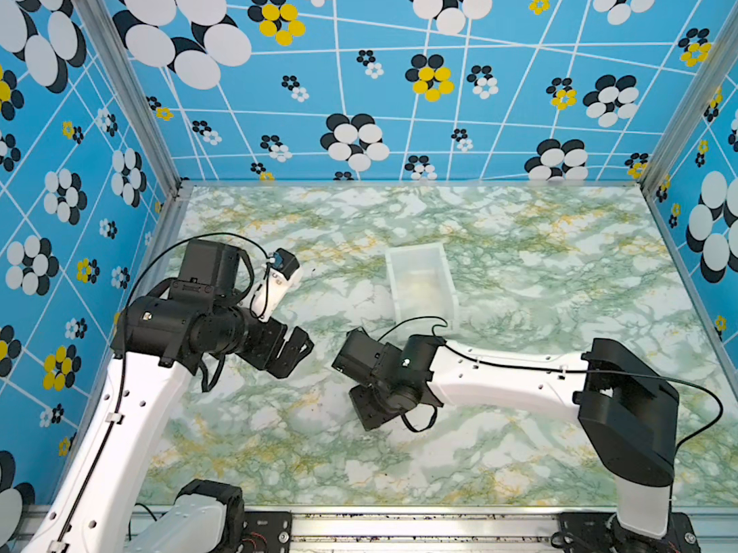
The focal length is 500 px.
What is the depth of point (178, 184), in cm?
125.1
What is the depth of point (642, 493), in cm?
56.2
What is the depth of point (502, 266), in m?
1.073
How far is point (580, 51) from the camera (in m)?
0.997
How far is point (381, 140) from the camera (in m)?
1.175
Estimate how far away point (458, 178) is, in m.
1.254
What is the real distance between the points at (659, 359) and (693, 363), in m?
0.062
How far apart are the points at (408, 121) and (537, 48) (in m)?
0.309
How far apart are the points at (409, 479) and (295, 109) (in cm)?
77.0
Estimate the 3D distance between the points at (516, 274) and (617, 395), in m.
0.538
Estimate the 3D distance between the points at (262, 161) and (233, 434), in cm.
63.6
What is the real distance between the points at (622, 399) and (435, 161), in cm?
78.8
